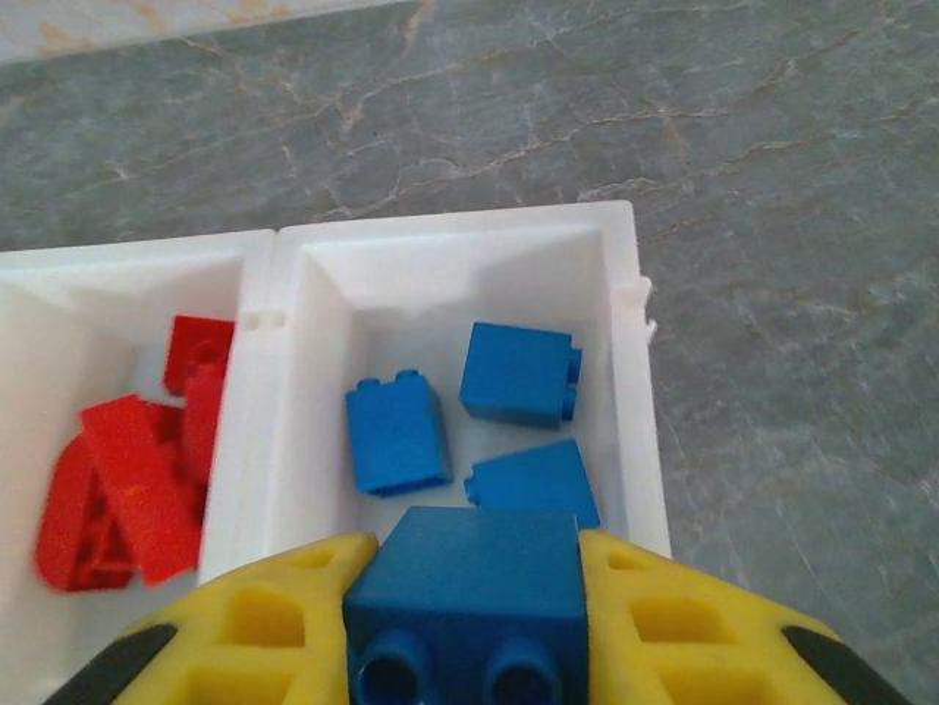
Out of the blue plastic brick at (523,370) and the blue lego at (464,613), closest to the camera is the blue lego.
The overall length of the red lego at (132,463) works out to 6.2 cm.
